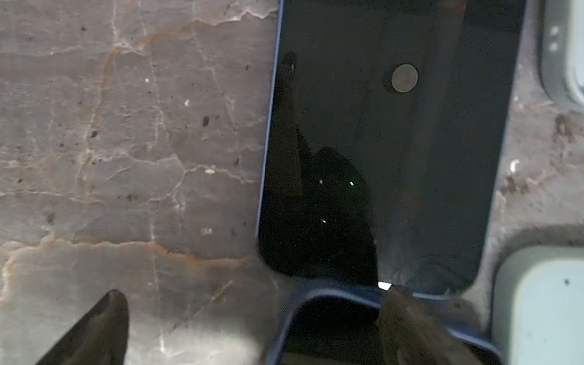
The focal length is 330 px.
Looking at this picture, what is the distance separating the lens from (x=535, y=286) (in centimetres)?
12.6

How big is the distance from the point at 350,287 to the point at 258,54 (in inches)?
2.98

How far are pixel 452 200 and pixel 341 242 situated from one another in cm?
3.6

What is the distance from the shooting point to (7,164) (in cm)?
10.2

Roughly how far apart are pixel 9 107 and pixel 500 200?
0.542 feet

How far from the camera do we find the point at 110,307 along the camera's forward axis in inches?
3.36

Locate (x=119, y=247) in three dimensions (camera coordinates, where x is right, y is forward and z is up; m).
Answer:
(-0.059, 0.111, -0.020)

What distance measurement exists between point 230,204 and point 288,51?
0.050 metres

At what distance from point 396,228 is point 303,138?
3.9 cm

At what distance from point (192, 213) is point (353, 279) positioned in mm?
56

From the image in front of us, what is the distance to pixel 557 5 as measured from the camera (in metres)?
0.109

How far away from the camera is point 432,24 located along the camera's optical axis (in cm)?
10.0

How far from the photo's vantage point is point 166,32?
3.87 inches

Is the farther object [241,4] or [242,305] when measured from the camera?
[242,305]

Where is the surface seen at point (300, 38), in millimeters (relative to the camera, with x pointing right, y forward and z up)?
(2, 98, 41)

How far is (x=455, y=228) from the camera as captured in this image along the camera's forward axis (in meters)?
0.113

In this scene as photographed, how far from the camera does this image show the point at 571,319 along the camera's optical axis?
130 mm

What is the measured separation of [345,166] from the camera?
0.107 metres

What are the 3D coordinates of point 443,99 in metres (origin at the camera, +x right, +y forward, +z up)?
(0.045, 0.105, 0.024)
